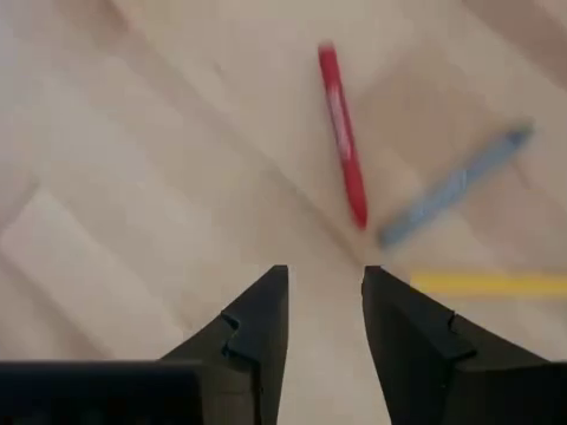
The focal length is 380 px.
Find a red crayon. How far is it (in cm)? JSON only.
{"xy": [343, 130], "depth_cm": 18.1}
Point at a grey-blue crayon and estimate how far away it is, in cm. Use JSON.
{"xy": [456, 187], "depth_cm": 18.2}
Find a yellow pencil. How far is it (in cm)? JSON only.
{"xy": [545, 285], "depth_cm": 18.3}
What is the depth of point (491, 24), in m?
0.17
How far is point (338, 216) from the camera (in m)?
0.19
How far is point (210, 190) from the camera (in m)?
0.19
